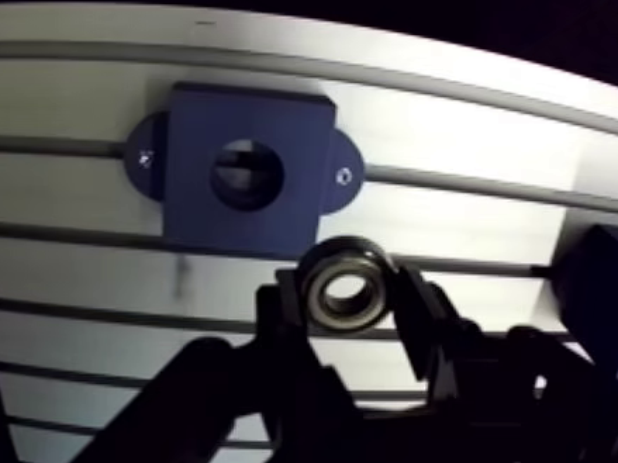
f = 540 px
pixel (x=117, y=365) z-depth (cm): 31.1
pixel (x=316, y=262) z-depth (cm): 17.4
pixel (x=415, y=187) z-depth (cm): 28.8
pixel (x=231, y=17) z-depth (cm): 23.9
